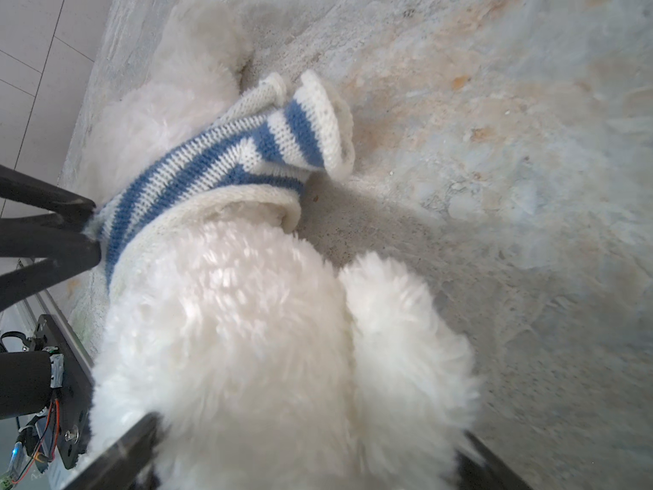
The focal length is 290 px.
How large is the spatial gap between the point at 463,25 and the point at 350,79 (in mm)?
60

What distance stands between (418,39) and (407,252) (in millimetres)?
110

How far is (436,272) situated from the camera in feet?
0.460

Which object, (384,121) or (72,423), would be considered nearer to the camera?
(384,121)

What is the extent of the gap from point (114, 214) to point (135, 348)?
0.067m

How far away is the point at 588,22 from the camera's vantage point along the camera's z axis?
0.442ft

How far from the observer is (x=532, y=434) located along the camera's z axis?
4.47 inches

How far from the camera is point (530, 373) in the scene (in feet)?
0.386

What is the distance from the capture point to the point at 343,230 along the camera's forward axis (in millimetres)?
167

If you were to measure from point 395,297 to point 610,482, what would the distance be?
0.318 ft

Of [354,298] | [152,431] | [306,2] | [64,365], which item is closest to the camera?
[152,431]

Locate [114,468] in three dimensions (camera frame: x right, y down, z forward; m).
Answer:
(-0.047, 0.047, 0.057)

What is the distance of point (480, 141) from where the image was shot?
0.143 meters

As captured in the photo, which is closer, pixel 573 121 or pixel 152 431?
pixel 152 431

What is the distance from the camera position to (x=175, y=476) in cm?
6.2

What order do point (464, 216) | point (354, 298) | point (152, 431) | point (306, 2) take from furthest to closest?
point (306, 2), point (464, 216), point (354, 298), point (152, 431)

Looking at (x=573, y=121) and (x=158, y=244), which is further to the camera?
(x=573, y=121)

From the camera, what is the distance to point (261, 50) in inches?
9.16

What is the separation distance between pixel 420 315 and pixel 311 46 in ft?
0.646

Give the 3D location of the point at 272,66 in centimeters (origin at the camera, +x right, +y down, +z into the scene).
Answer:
(-4.3, -12.6, 22.3)

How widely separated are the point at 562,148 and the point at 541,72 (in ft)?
0.111

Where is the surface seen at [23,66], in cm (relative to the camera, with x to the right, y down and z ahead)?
(-48.0, -26.7, 41.7)

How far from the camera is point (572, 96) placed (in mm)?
132
